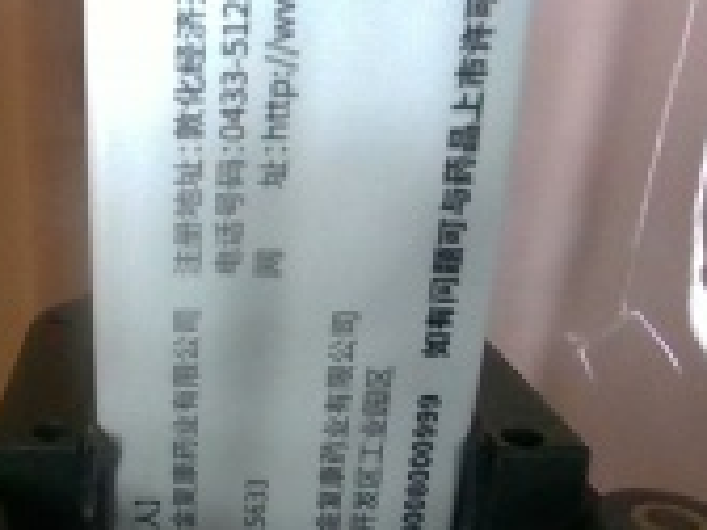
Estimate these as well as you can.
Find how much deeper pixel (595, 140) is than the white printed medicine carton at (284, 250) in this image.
3.7 in.
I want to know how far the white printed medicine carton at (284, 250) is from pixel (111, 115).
0.6 in.
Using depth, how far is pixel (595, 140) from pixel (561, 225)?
0.6 in.
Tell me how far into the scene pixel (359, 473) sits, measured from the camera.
2.9 in.
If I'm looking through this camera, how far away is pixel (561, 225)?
6.5 in.
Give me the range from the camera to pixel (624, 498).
3.1 in.
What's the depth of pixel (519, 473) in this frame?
3.0 in.
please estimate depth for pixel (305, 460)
2.9 in.
